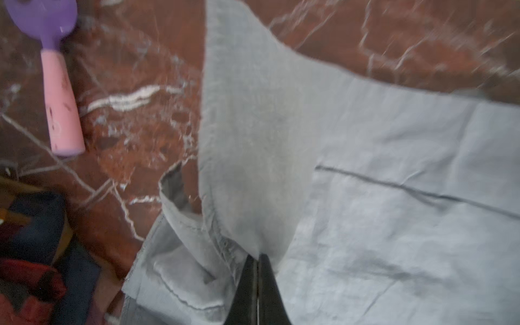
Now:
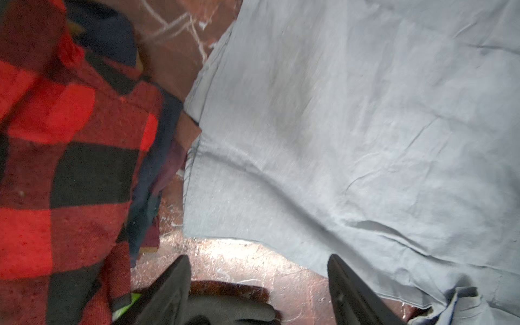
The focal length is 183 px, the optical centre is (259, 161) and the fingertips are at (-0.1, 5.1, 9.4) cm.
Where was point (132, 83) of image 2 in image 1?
[25, 295]
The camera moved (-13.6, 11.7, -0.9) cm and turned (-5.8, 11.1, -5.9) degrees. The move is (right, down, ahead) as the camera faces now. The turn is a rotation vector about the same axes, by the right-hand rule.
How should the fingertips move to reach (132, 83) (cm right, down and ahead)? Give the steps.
Match in image 1: (25, 295)
Lens distortion: small
Corrected for the turn = (25, 295) rotated by (5.8, -11.1, 5.9) degrees = (-92, 276)
Shift in x = -92 - 132 = -224 px
Pixels from centre = -92 - 259 = -351 px
Depth = (focal length × move right - pixels from centre × move ahead) / shift = (183 × (-13.6) - (-351) × (-0.9)) / (-224) = (-2488.8 - 315.9) / (-224) = -2804.7 / (-224) = 12.5 cm
Right of the camera ≈ -8.7 cm
Down from the camera ≈ -5.0 cm
Offset = (right, down, depth) - fingertips = (-8.7, -5.0, 12.5) - (-0.1, 5.1, 9.4) = (-8.6, -10.1, 3.1) cm
Between the fingers? no
